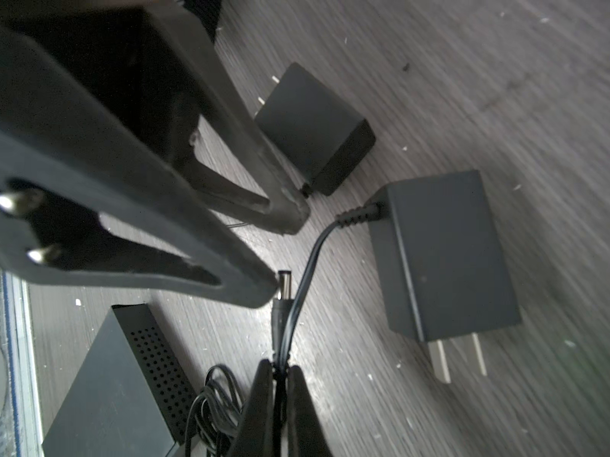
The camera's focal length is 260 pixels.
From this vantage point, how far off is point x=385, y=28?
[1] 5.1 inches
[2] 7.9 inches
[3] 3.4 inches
1
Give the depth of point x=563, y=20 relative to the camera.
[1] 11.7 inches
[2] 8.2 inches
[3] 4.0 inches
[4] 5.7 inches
3
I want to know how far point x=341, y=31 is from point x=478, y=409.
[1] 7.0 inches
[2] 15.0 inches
1
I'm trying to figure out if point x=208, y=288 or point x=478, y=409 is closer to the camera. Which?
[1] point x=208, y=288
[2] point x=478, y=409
1
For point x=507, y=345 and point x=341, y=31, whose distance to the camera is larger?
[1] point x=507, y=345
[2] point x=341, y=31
2
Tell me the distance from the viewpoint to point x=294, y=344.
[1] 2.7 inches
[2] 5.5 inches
2
